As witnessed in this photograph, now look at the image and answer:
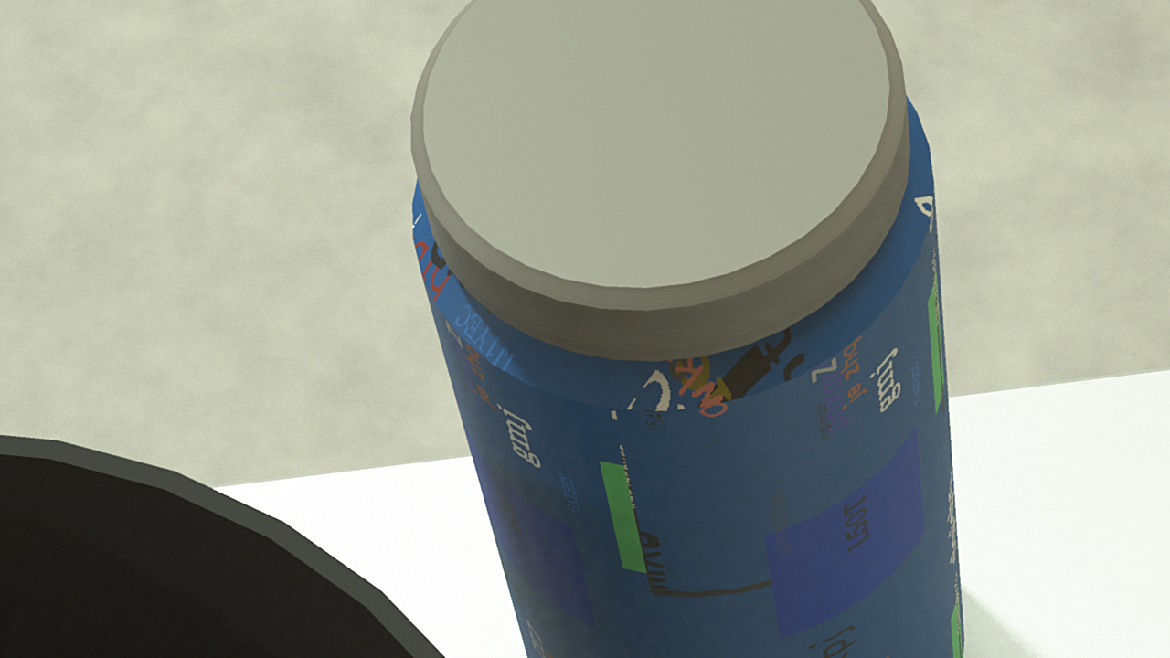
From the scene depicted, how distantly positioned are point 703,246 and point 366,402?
1124mm

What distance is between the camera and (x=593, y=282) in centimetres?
42.0

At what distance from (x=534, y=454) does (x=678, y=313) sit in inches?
1.64

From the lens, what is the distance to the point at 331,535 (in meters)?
0.578

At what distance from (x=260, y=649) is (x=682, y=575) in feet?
0.195

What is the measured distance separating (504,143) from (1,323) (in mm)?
1185

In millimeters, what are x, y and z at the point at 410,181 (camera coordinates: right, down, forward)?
(-82, -69, 1609)

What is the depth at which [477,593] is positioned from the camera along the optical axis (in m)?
0.568

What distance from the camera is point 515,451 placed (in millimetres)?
456

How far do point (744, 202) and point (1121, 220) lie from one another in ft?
3.750

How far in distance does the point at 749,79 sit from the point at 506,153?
0.106 ft

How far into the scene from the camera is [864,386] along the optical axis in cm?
44.5

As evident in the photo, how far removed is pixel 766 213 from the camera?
0.423 m

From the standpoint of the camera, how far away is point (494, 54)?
44.3 cm

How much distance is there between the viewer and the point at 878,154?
0.427m

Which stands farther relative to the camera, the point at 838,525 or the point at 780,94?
the point at 838,525

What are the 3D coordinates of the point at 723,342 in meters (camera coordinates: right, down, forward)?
(0.017, 0.002, 0.427)

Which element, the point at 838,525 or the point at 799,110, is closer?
the point at 799,110

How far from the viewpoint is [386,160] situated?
1618 millimetres

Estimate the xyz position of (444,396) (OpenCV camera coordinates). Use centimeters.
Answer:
(-6.3, 3.0, 153.6)
